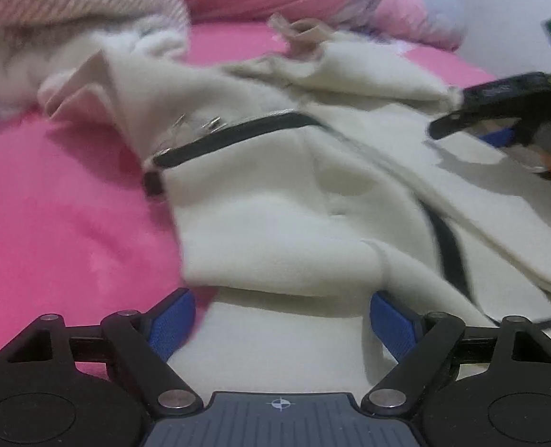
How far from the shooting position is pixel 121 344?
0.080 metres

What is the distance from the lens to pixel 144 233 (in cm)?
18.3

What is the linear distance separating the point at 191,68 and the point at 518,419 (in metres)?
0.231

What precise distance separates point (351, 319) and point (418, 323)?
0.048 meters

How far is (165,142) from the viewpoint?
210mm

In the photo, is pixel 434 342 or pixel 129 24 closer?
pixel 434 342

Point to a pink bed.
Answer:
(19, 208)

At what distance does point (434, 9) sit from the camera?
773 millimetres

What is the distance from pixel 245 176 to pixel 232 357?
0.098 metres

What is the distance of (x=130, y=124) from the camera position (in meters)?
0.200

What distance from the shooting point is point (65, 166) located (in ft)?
0.725

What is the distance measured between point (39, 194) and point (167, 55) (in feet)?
0.748

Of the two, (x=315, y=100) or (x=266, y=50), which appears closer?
(x=315, y=100)

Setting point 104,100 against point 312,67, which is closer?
point 104,100

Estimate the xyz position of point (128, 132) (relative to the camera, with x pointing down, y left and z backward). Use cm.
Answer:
(-5.6, 9.2, -20.3)

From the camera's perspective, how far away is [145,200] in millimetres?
204

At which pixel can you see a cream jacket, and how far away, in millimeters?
(328, 194), 198 millimeters

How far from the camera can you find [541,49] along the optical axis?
3.447 ft

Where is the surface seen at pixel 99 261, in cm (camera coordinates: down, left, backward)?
(1.9, 8.8, -16.3)
